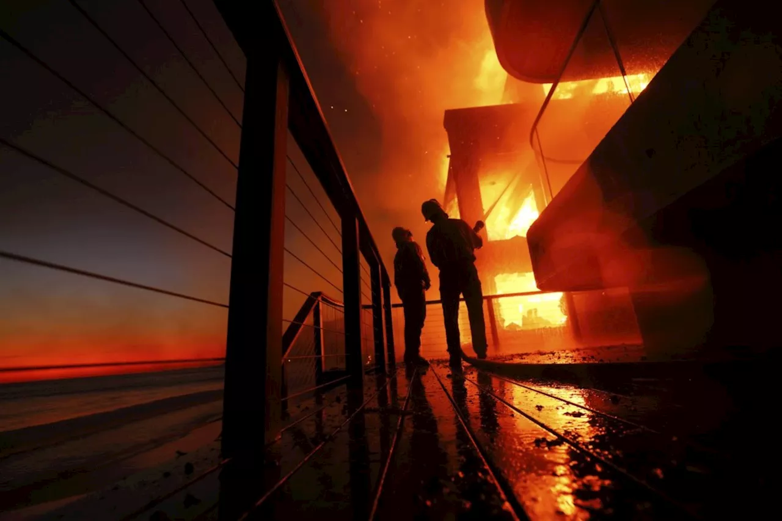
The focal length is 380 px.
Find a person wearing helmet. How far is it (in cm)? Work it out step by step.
Location: (457, 277)
Opposite edges: (436, 200), (479, 357)
Span in pixels = √((479 − 436)² + (357 − 200)²) = 163 px
Physical span ≈ 182.0 cm
Depth = focal length × physical span ÷ span in pixels = 380 × 182.0 ÷ 163 = 424.3 cm
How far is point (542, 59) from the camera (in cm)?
544.5
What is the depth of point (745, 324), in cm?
292.5
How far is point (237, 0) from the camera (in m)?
1.966
